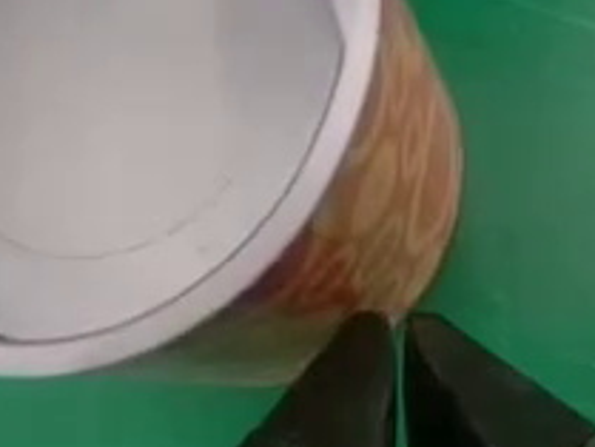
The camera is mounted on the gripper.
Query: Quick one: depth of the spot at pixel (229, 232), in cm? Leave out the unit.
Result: 8.6
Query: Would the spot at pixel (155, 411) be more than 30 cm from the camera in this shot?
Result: No
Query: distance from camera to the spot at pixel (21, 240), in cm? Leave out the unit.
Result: 9.2
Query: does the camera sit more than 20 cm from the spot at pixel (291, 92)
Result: No
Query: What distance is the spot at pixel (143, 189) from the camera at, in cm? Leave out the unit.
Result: 8.9
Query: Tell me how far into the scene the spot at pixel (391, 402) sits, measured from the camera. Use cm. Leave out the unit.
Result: 8.2
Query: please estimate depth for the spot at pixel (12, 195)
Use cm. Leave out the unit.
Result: 9.3
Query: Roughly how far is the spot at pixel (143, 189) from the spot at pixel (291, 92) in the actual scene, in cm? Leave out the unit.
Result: 1.7
